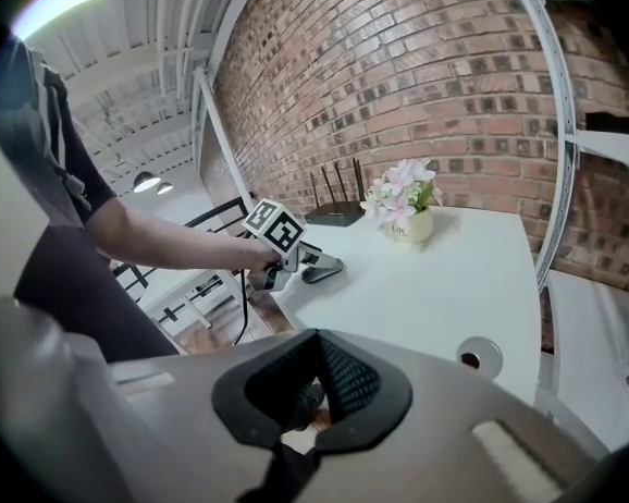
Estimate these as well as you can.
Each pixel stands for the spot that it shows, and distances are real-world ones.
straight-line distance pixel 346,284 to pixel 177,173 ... 229.0in
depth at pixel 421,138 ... 16.8in
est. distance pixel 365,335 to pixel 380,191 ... 12.3in
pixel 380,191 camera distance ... 14.2in
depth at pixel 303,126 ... 30.5in
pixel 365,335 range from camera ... 9.1in
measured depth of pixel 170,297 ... 26.3in
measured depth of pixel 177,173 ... 148.1in
